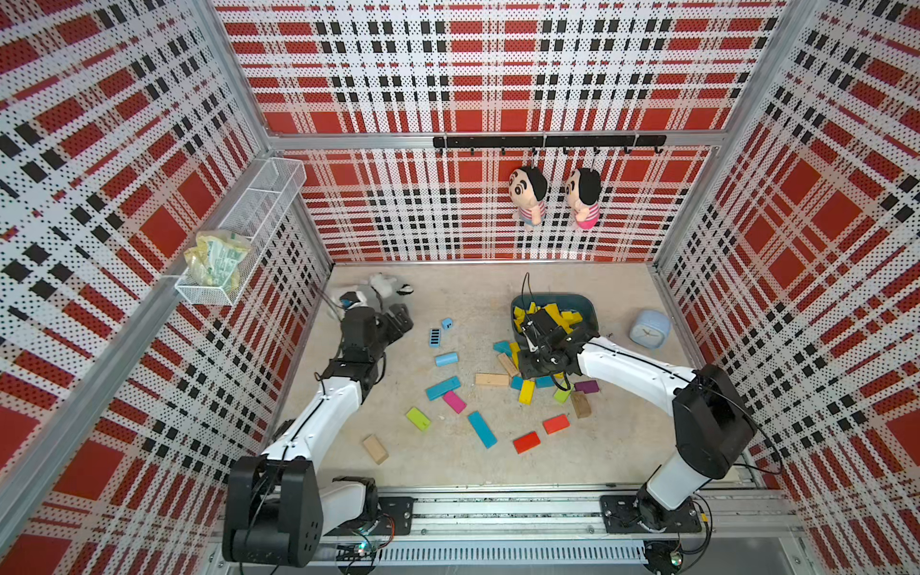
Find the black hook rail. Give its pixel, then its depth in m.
(440, 143), 0.897 m
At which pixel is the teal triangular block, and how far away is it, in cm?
(503, 346), 99.6 cm
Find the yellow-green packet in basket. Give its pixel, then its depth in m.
(215, 257), 0.637 m
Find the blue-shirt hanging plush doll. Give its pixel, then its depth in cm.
(527, 185), 92.6 cm
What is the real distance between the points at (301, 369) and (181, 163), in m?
0.560
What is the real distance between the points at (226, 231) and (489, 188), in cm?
67.8
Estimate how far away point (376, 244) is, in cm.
122.0
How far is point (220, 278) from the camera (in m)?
0.645
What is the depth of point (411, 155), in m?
0.969
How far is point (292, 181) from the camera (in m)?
0.840
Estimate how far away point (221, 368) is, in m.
0.769
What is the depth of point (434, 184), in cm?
104.6
